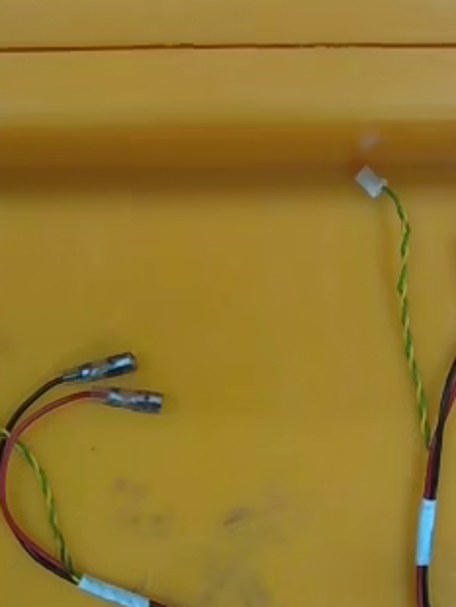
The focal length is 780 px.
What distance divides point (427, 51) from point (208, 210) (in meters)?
0.08

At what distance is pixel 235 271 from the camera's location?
233 mm

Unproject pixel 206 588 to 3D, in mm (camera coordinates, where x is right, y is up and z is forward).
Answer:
(-7, -93, 244)

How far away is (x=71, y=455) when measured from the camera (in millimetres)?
237

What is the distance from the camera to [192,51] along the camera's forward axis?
163mm

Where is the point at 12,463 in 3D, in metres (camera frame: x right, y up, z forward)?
(-0.067, -0.050, 0.236)

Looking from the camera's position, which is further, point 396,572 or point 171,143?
point 396,572

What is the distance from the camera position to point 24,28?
161 mm

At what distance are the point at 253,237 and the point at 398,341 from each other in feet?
0.18

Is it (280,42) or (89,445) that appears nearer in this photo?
(280,42)

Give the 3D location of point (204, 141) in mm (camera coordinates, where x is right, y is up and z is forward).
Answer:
(-6, 38, 188)

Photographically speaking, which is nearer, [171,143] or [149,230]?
[171,143]

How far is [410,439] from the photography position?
24.3 cm

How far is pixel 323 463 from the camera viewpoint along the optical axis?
242 millimetres

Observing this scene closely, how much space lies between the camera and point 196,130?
0.17 metres

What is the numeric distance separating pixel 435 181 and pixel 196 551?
136 mm

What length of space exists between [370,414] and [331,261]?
4.9 centimetres

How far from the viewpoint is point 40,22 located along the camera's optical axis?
161 mm

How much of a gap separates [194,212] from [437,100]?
3.32 inches

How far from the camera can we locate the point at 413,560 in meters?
0.25

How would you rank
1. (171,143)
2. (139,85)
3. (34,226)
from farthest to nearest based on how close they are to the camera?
1. (34,226)
2. (171,143)
3. (139,85)

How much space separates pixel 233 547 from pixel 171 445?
0.131 ft

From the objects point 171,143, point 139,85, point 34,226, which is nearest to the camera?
point 139,85
